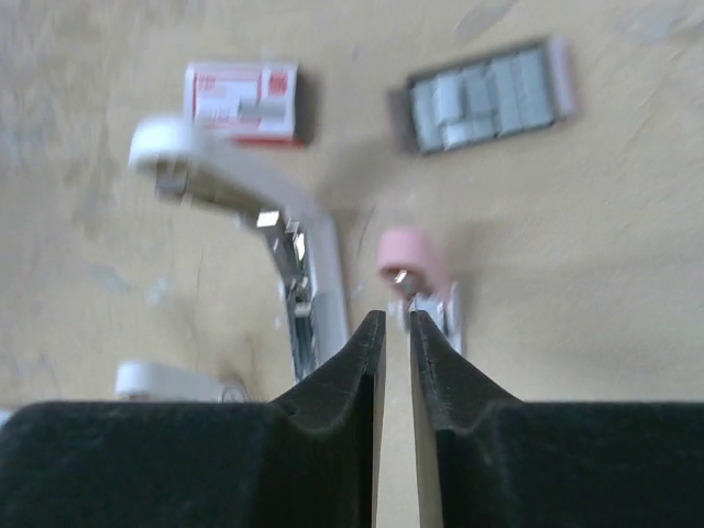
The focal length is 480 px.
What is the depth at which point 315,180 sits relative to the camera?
27.1 centimetres

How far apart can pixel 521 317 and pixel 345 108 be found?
0.475ft

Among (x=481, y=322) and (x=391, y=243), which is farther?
(x=481, y=322)

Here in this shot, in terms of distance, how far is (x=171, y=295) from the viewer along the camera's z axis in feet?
1.036

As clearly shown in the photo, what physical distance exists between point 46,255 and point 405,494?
0.944 feet

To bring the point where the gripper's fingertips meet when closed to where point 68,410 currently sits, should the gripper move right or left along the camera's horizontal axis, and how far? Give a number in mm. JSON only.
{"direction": "left", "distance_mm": 35}

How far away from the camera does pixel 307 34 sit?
0.863 ft

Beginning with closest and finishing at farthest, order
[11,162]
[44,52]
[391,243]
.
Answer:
[391,243] → [44,52] → [11,162]

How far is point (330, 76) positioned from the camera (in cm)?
26.1

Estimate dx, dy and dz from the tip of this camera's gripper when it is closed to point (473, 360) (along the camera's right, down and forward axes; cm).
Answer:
(5.1, 3.4, 10.1)

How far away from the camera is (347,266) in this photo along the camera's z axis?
270mm

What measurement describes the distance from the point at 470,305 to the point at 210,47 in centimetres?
20.8

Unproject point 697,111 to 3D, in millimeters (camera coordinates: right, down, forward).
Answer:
(156, -69, 200)

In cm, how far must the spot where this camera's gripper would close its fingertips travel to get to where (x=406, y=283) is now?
6.2

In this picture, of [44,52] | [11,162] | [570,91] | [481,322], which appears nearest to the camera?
[570,91]

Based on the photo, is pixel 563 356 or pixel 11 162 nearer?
pixel 563 356

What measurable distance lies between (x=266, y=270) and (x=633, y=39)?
0.733ft

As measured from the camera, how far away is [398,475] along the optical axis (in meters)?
0.273

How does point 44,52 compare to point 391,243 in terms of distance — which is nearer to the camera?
point 391,243

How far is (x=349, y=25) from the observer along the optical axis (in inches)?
10.01

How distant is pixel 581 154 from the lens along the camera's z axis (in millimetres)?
220

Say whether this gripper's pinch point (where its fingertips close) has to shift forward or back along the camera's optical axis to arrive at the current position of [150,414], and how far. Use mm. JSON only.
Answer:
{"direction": "back", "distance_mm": 113}

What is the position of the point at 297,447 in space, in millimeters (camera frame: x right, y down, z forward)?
(-5, 16, 43)

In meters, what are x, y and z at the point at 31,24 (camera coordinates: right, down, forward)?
(-0.205, -0.154, 0.331)

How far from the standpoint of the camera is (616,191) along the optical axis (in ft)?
0.707

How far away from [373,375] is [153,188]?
26.1 cm

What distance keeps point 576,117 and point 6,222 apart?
1.240 ft
